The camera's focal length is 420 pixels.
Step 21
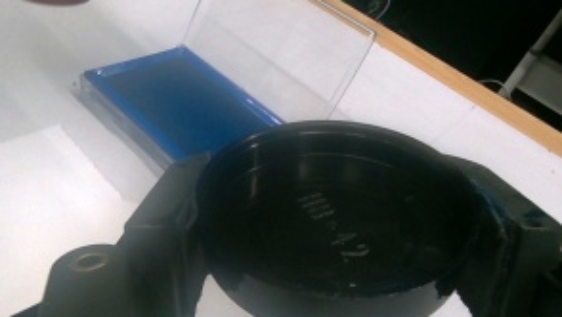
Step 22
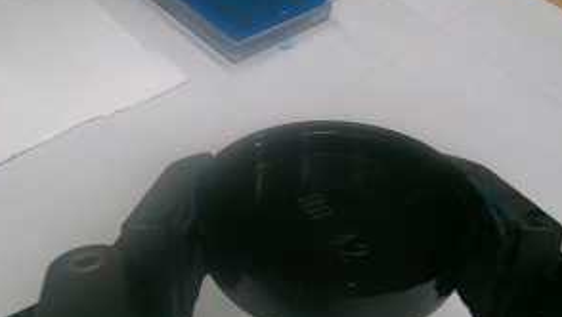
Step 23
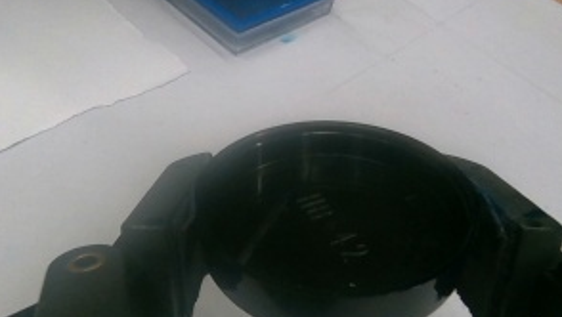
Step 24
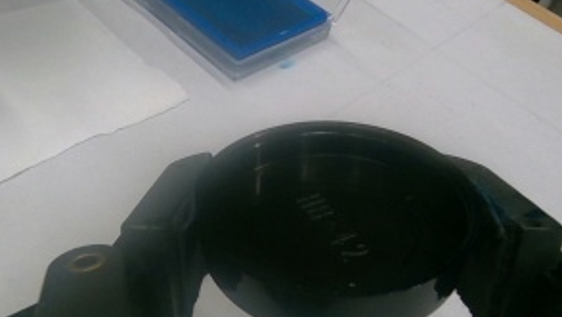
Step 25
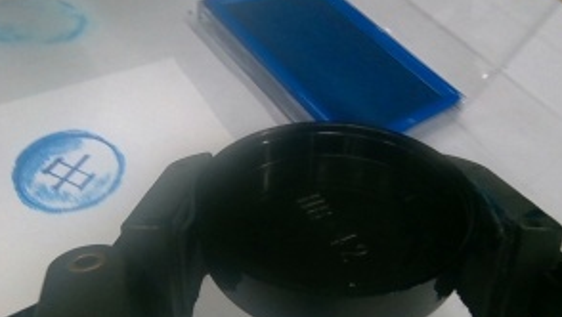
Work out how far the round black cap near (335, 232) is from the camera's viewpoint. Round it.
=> around 10 centimetres
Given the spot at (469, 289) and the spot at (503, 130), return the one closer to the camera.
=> the spot at (469, 289)
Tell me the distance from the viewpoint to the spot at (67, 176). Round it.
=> around 17 centimetres
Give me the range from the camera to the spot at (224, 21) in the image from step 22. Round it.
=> around 23 centimetres
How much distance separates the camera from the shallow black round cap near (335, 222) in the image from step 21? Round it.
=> around 10 centimetres
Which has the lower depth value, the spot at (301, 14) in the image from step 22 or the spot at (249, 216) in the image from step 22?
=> the spot at (249, 216) in the image from step 22
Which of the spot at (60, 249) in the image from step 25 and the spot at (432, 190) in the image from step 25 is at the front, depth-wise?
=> the spot at (432, 190) in the image from step 25
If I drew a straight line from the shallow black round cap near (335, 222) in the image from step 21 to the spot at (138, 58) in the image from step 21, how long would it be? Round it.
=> around 25 centimetres
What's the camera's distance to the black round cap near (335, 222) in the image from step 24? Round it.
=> around 10 centimetres
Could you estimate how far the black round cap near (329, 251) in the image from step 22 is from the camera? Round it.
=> around 9 centimetres
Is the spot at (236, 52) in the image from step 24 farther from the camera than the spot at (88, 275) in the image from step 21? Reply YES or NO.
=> YES
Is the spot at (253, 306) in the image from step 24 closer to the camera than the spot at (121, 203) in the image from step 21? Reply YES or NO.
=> YES
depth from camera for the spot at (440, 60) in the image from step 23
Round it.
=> around 27 centimetres
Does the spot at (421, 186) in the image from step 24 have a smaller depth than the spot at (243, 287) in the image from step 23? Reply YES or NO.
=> NO
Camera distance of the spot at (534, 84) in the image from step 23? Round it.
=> around 28 centimetres
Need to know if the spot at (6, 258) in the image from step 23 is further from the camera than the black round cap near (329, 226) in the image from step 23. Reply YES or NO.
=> YES
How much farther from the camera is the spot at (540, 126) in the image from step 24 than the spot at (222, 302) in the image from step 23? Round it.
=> 13 centimetres
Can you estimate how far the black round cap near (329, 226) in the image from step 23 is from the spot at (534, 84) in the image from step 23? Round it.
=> around 25 centimetres
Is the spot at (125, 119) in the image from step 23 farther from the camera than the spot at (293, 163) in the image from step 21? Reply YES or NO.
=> YES
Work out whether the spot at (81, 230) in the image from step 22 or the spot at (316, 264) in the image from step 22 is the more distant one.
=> the spot at (81, 230) in the image from step 22
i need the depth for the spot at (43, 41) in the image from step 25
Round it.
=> around 22 centimetres
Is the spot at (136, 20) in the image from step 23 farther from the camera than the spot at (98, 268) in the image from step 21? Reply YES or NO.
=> YES
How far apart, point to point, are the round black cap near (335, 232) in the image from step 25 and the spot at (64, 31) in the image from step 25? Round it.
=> around 20 centimetres
